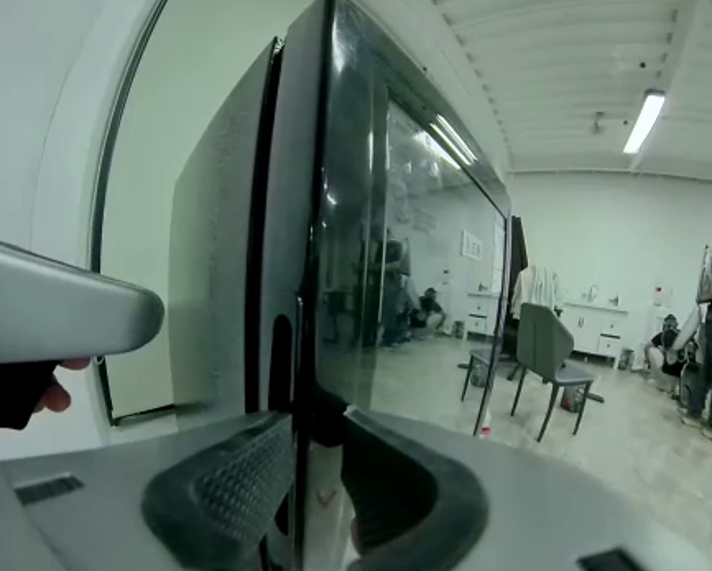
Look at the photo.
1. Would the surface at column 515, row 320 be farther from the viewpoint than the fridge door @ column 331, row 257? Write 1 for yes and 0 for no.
1
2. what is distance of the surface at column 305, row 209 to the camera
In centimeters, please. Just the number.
9.3
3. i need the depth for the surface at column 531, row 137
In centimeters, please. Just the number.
269.8
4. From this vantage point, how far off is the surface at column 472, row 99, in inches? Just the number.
79.4
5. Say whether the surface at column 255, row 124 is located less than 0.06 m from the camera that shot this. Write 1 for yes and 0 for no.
0
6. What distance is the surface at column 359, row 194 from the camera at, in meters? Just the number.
0.104
